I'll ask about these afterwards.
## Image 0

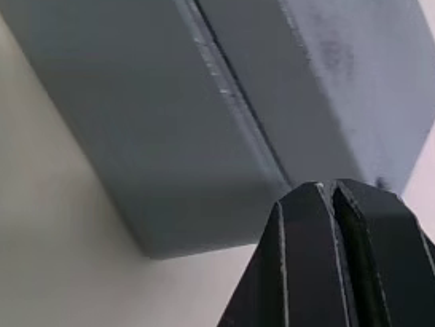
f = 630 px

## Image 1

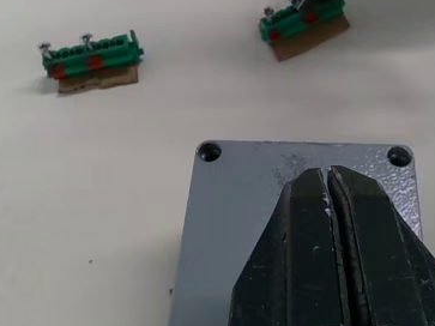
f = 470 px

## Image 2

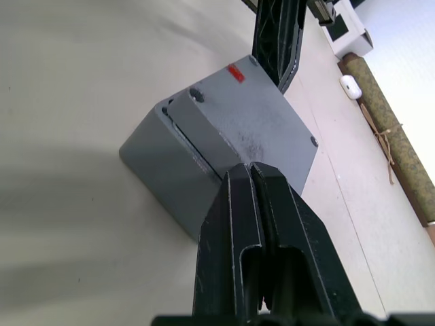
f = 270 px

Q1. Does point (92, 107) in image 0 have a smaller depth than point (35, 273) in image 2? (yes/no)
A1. no

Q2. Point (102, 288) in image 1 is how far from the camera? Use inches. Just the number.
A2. 7.7

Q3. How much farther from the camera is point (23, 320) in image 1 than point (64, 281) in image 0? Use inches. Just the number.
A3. 3.3

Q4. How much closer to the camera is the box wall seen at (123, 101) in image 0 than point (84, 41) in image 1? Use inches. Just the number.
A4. 5.2

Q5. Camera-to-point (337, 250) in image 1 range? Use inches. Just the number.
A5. 2.7

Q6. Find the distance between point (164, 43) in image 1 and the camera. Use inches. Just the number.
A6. 10.3

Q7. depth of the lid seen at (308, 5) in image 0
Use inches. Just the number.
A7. 4.2

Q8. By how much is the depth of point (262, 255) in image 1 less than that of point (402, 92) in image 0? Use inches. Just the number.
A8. 2.5

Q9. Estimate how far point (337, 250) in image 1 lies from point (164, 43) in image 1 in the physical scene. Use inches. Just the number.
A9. 8.5

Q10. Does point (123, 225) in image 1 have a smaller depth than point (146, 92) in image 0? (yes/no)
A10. no

